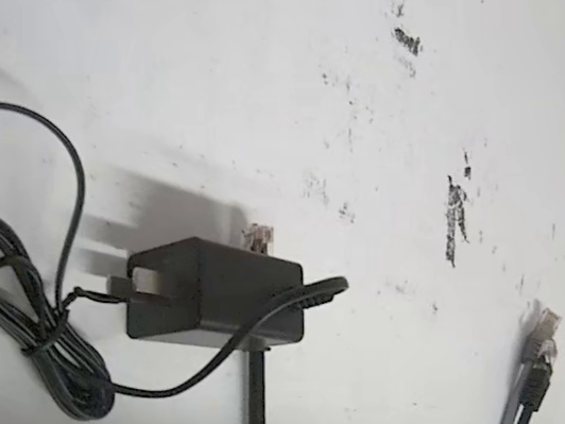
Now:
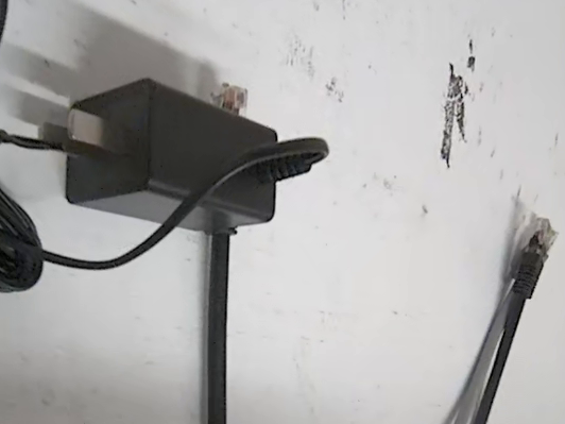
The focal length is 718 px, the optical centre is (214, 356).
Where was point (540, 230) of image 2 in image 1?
[544, 318]
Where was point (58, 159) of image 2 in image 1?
[123, 306]
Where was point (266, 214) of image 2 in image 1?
[296, 335]
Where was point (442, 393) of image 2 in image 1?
out of view
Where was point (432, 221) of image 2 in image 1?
[443, 317]
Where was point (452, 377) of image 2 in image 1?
out of view
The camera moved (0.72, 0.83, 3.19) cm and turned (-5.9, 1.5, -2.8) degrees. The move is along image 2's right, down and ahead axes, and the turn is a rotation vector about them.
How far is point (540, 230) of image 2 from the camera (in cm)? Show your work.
Match in image 1: (544, 318)
Lens distortion: small, but non-square pixels can throw off triangulation
Depth ≈ 43.5 cm
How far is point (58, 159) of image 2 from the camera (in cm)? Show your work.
Match in image 1: (123, 306)
Lens distortion: small, but non-square pixels can throw off triangulation
Depth ≈ 19.2 cm
